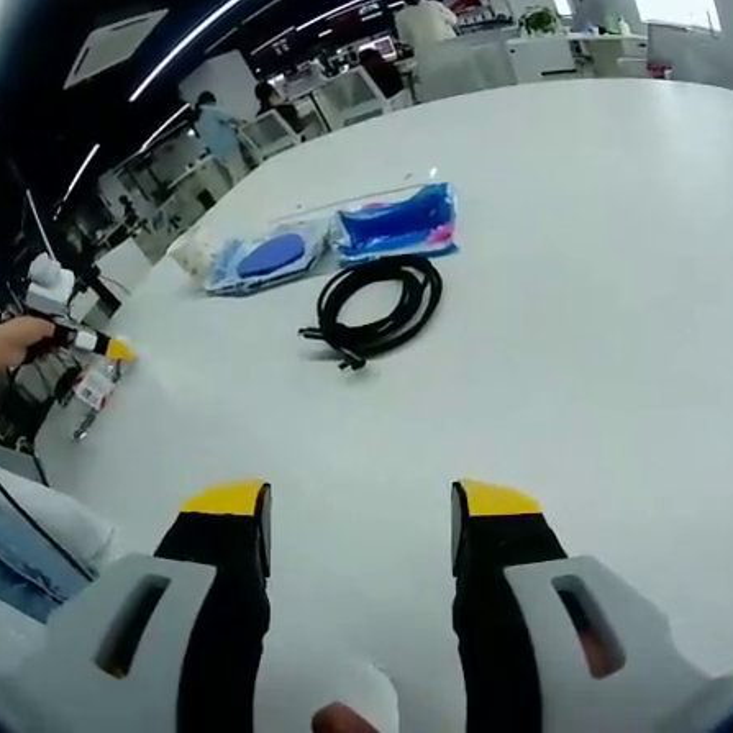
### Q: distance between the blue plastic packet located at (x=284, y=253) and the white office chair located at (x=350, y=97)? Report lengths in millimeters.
2418

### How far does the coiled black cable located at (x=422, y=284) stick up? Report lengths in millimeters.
19

